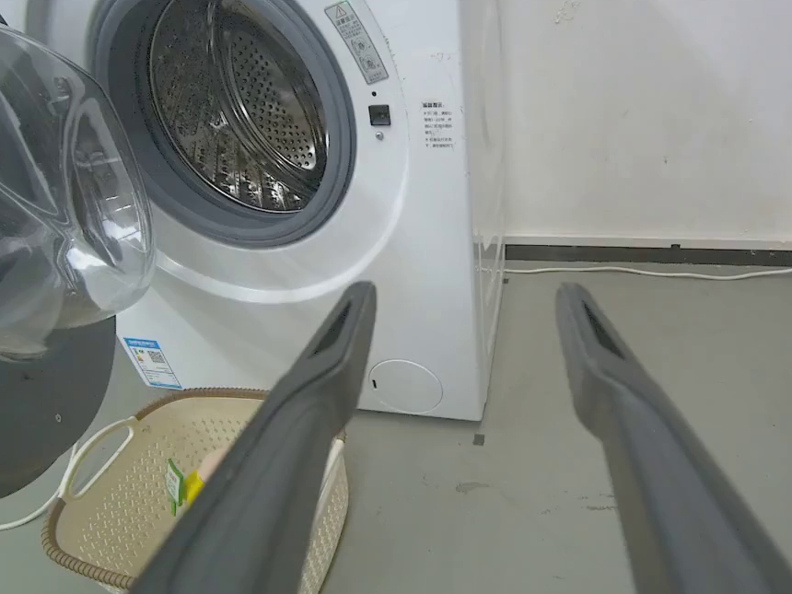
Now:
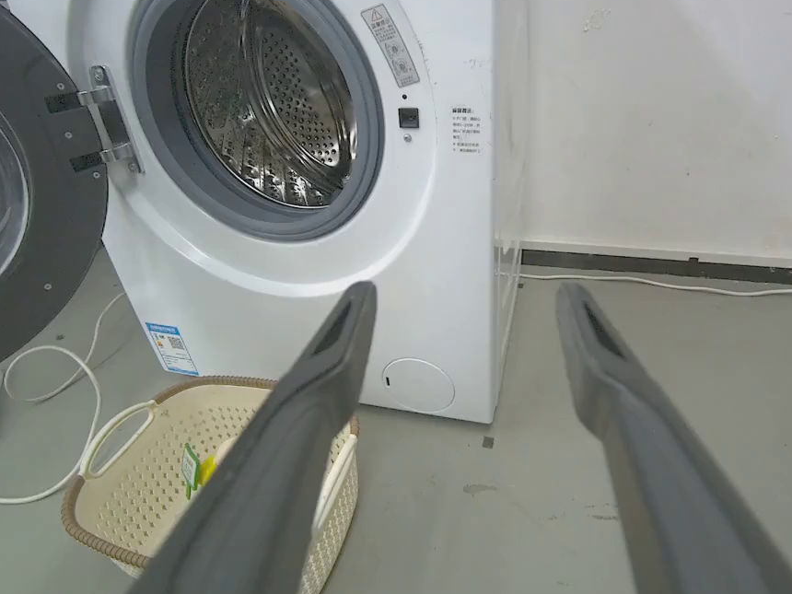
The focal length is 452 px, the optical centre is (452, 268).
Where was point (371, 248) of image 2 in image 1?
[350, 249]
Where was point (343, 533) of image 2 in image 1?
[335, 539]
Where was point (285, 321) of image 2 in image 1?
[267, 329]
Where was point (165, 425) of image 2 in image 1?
[147, 442]
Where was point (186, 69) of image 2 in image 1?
[150, 76]
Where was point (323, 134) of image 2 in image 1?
[299, 138]
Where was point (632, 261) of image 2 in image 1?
[615, 250]
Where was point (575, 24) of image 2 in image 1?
[546, 16]
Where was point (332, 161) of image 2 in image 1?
[309, 164]
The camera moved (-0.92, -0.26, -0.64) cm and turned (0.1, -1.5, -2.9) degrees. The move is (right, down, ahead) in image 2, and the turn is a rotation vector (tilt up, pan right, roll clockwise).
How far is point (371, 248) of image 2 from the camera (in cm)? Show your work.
Same point in image 1: (350, 249)
Lens distortion: small
With the camera's turn undone = (350, 249) rotated by (-0.1, 1.5, 2.9) degrees = (363, 245)
Parallax in x = 363 − 371 = -8 px, too small to triangulate
Depth ≈ 58.6 cm
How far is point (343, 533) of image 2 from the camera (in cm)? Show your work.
Same point in image 1: (335, 539)
Lens distortion: small
With the camera's turn undone = (335, 539) rotated by (-0.1, 1.5, 2.9) degrees = (334, 532)
Parallax in x = 334 − 343 = -9 px, too small to triangulate
Depth ≈ 54.4 cm
